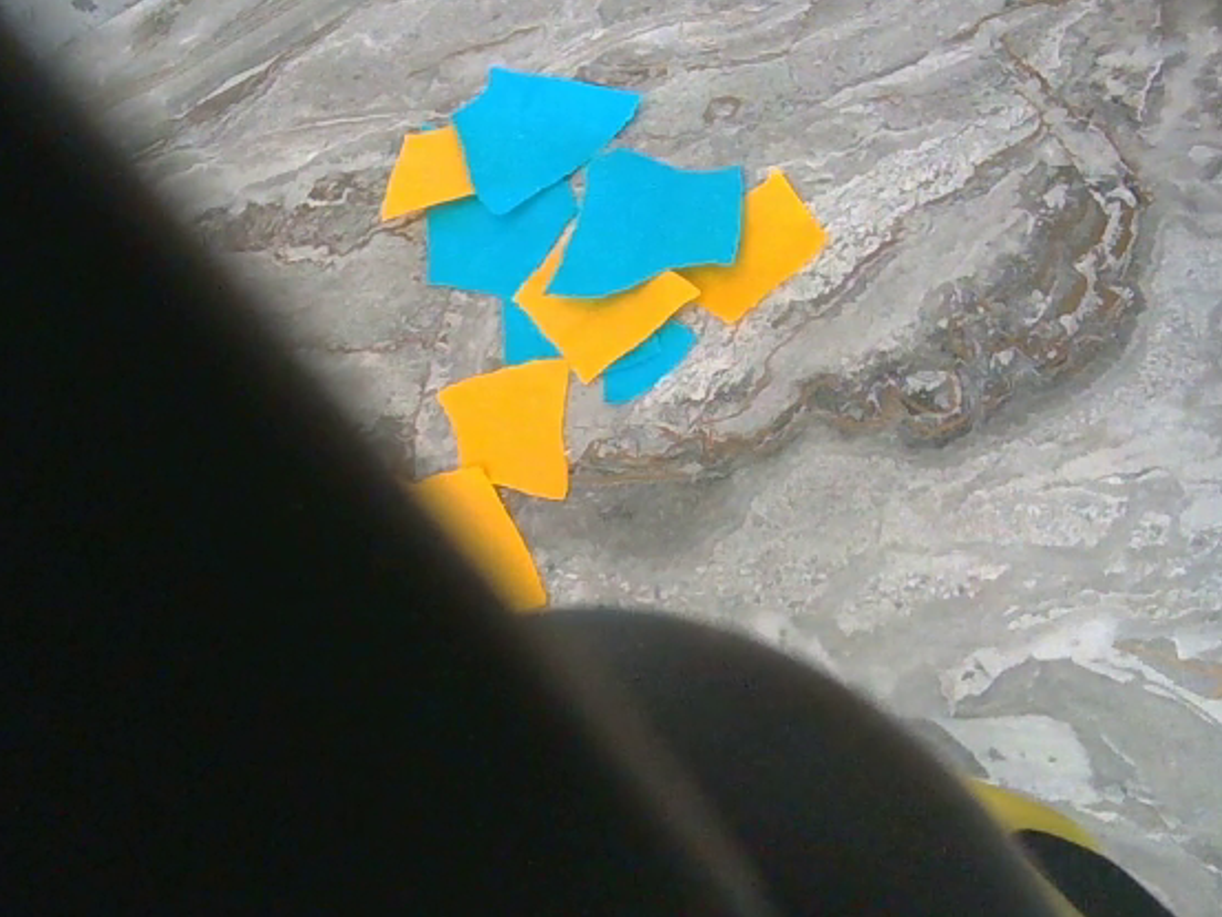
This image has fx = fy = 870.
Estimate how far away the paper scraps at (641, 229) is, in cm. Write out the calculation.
Actual size ≈ 6.2 cm
Edges: (577, 219), (739, 246)
Apparent size = √((739 - 577)² + (246 - 219)²) = 164 px
Depth = focal length × actual size / apparent size = 870 × 6.2 / 164 = 32.9 cm
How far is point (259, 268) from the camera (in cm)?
38.3
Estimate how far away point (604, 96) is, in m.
0.34
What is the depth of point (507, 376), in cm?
31.4
